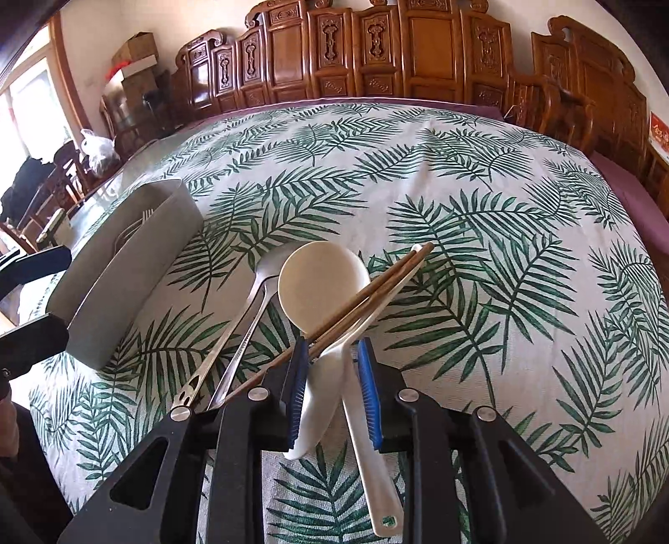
The distance between the lens and the point at 328,85 is 96.0 cm.
Depth-wise, of the white spoon at 317,275 and the point at 142,305, the nearer is the white spoon at 317,275.
Looking through the camera, the point at 391,162 is about 27.1 cm away.
The point at 430,119 sits 36.4 cm from the camera.
In this photo, of the point at 525,129 and the point at 264,363, the more distant one is the point at 525,129.
From where the picture was taken, the point at 208,405 is about 13.2 cm away.
The distance of the point at 430,119 from the point at 328,85 is about 89.6 cm.
